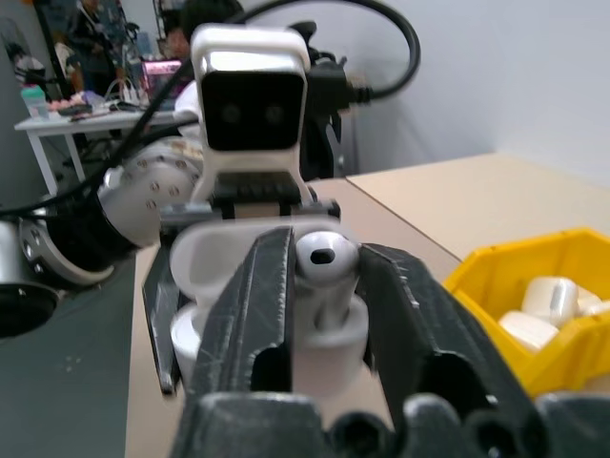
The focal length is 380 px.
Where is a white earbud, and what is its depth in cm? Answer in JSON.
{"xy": [326, 257], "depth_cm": 10.2}
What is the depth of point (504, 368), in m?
0.060
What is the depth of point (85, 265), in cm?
25.5
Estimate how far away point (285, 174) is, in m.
0.162
